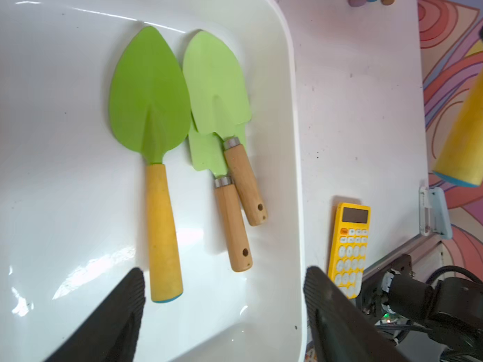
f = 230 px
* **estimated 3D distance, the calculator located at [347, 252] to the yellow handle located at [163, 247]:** 12 in
